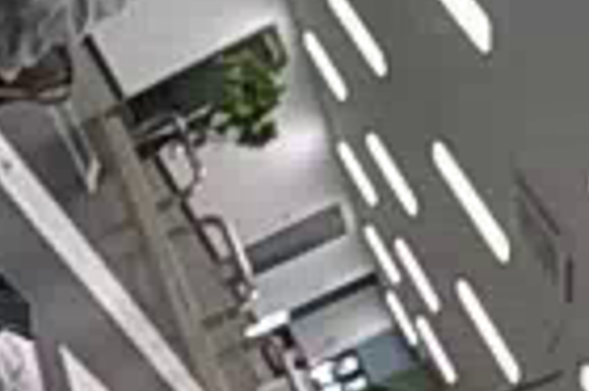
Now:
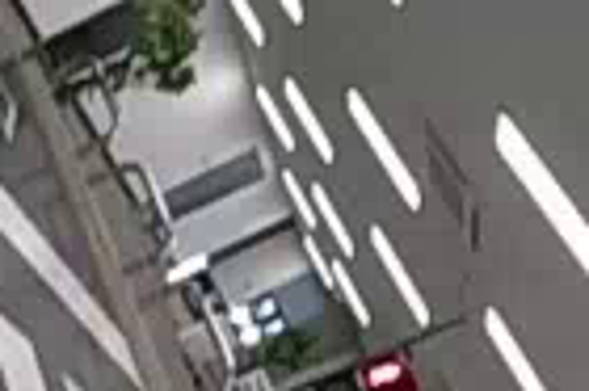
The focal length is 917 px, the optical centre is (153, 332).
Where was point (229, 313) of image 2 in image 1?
[310, 369]
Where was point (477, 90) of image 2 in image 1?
[569, 137]
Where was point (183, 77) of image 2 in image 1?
[264, 132]
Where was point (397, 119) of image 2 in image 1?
[484, 171]
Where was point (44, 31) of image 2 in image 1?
[126, 89]
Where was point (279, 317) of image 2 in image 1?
[361, 374]
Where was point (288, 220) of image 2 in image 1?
[370, 276]
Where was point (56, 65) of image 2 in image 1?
[139, 121]
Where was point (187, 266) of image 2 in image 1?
[267, 322]
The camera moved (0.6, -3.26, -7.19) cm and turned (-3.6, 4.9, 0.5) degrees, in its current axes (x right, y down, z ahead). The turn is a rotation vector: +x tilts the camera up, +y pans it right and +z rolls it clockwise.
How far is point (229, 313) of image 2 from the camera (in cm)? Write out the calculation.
Same point in image 1: (310, 369)
Lens distortion: small
With the camera's turn undone = (310, 369) rotated by (3.6, -4.9, -0.5) degrees = (230, 310)
Parallax in y = 310 - 313 = -3 px, too small to triangulate
Estimated depth ≈ 984.9 cm
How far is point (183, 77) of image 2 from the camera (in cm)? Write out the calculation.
Same point in image 1: (264, 132)
Lens distortion: small
With the camera's turn undone = (264, 132) rotated by (3.6, -4.9, -0.5) degrees = (184, 72)
Parallax in y = 72 - 77 = -5 px, too small to triangulate
Estimated depth ≈ 903.7 cm
